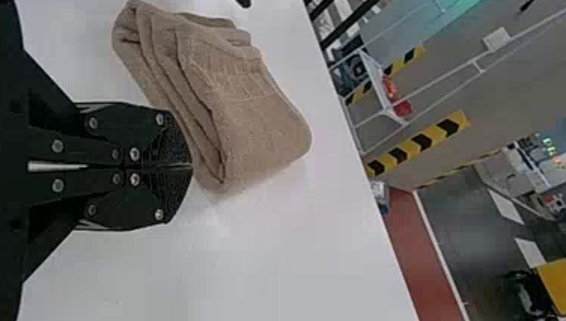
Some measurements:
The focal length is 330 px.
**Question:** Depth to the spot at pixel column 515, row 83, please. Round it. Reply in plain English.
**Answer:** Approximately 1.8 m.

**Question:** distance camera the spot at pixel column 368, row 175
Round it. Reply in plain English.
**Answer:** Somewhere near 2.4 m.

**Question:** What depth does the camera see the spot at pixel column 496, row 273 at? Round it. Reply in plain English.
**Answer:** It's 3.7 m away.

